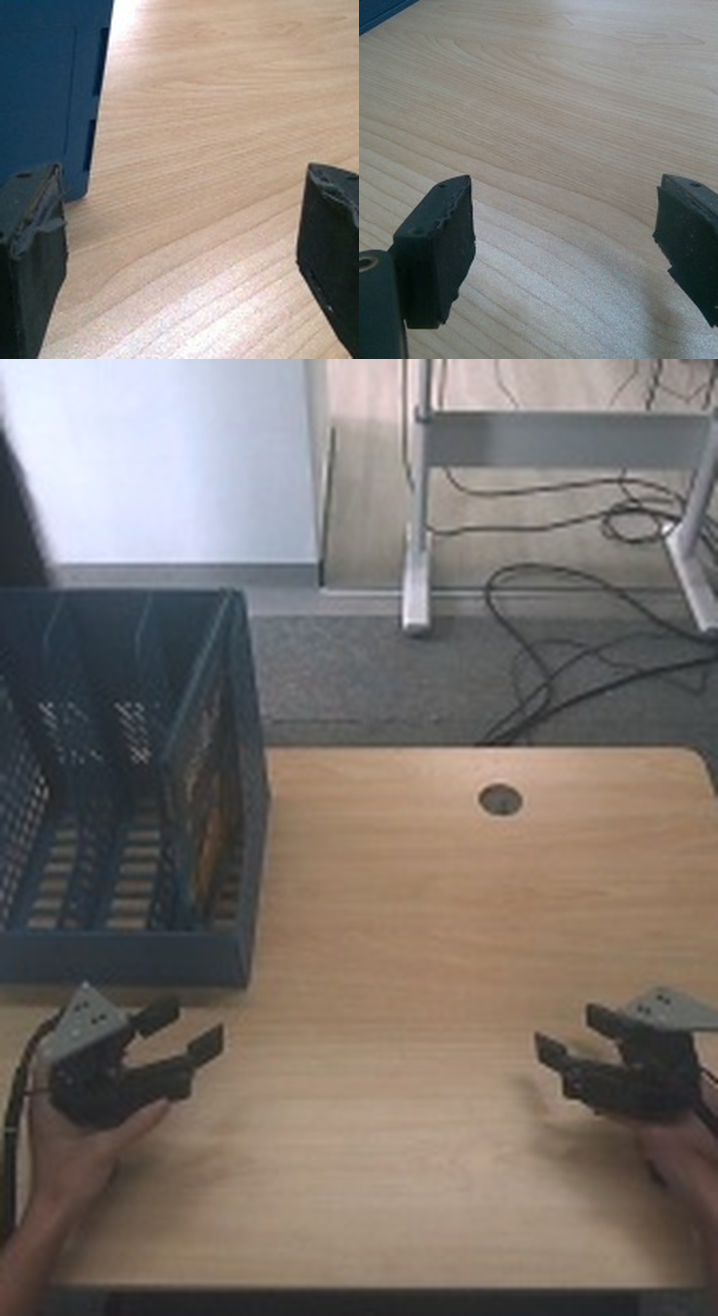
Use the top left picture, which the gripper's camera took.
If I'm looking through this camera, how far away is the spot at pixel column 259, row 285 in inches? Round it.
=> approx. 7 inches
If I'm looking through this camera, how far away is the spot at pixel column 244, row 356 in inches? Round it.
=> approx. 6 inches
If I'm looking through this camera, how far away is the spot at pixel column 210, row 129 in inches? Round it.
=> approx. 10 inches
